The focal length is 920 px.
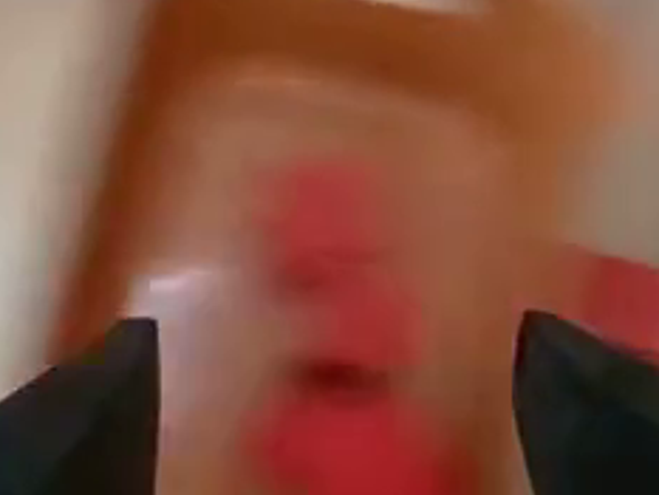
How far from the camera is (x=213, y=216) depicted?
0.32m

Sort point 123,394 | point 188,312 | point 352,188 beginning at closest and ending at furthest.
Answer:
point 123,394 < point 352,188 < point 188,312

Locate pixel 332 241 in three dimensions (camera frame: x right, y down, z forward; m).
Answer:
(0.000, -0.002, 0.261)

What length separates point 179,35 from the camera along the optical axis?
0.901 feet

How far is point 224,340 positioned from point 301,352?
2.6 centimetres

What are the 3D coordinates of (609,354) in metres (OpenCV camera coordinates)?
(0.028, 0.011, 0.096)

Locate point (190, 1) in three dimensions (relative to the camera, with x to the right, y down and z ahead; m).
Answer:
(-0.042, -0.073, 0.267)

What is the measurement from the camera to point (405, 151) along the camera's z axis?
12.90 inches

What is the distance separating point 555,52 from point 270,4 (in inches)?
3.52

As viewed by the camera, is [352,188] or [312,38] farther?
[312,38]

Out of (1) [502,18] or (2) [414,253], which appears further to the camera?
(2) [414,253]

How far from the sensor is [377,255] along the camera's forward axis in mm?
261

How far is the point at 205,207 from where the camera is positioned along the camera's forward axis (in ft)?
1.03

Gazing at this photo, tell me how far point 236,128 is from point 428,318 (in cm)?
9.4

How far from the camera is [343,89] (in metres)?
0.33

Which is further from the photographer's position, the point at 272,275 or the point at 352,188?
the point at 272,275

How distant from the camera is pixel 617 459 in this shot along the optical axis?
3.33 inches

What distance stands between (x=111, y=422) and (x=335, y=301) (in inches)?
7.07

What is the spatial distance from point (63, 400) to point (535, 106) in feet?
0.83

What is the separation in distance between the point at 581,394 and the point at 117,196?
0.626 feet

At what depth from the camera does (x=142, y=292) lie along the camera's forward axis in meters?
0.30

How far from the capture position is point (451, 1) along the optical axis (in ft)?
0.91

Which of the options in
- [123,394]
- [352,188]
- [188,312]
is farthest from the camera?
[188,312]
